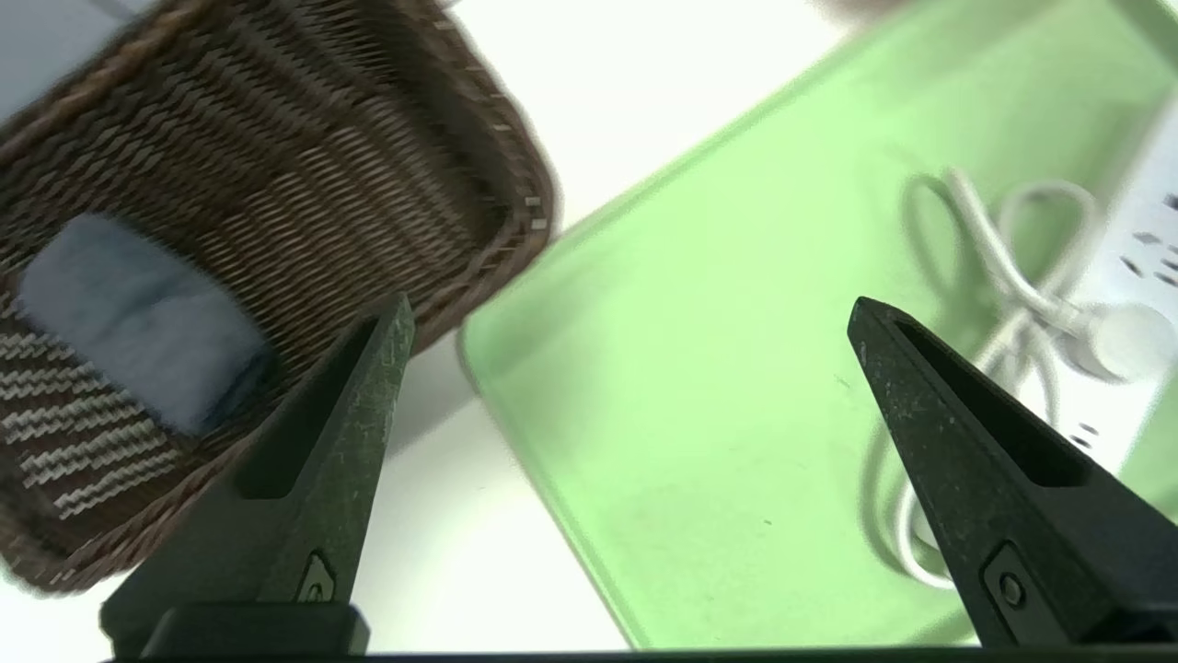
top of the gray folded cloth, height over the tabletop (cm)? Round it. 9
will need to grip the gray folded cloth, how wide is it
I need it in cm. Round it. 7
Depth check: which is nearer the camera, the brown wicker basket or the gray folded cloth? gray folded cloth
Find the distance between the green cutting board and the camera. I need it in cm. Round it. 31
